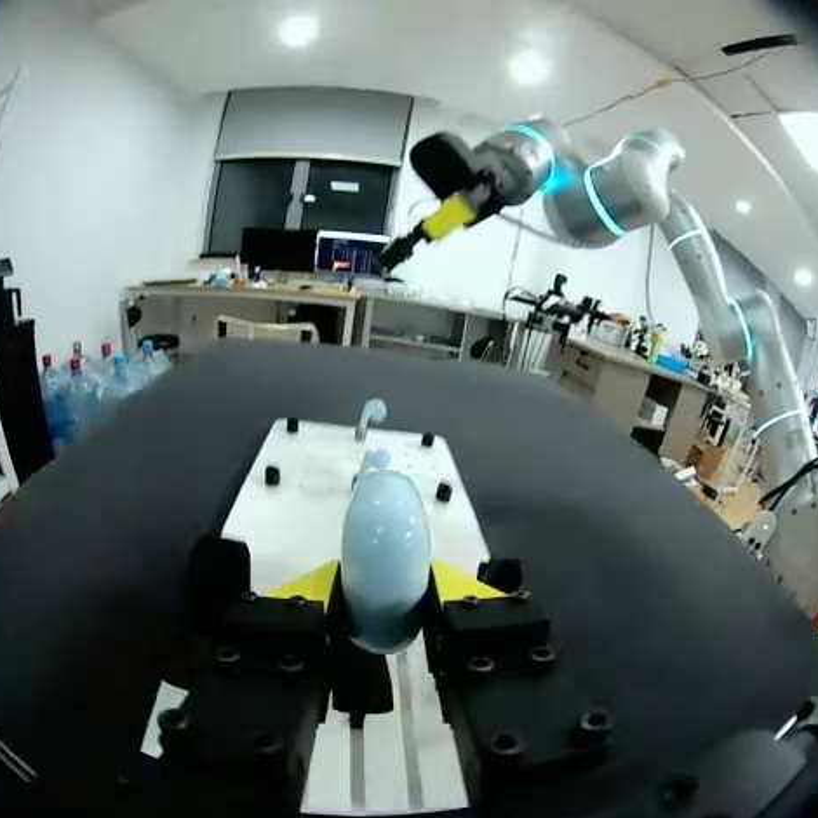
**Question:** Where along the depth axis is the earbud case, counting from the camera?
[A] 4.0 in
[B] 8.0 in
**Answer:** [A] 4.0 in

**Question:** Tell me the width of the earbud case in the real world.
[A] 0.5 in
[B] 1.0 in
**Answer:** [B] 1.0 in

